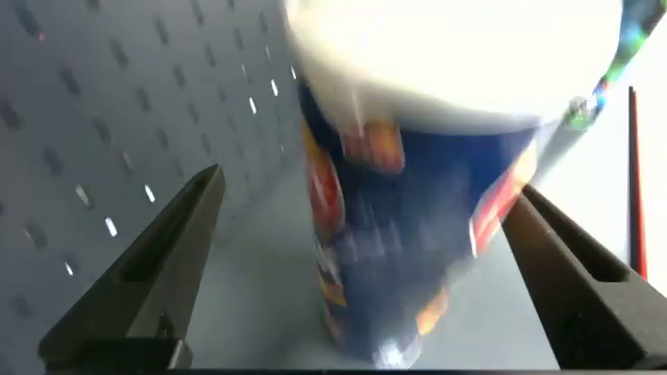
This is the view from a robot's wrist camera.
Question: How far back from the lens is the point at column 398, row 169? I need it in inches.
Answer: 3 in

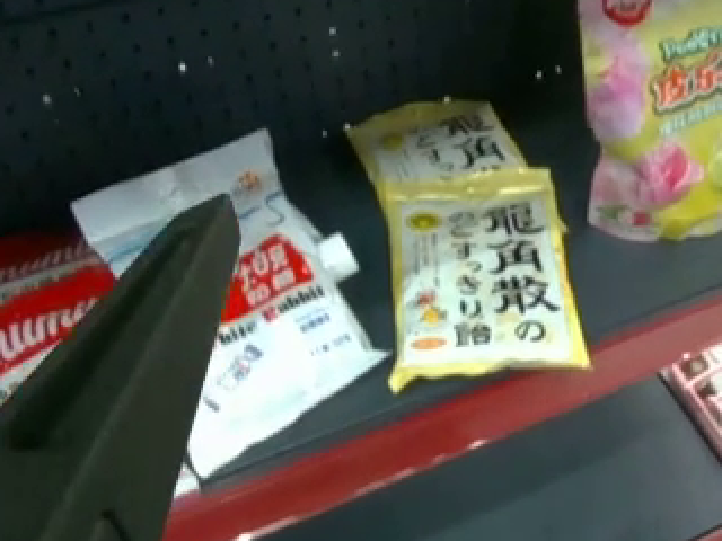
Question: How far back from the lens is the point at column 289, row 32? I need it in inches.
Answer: 23 in

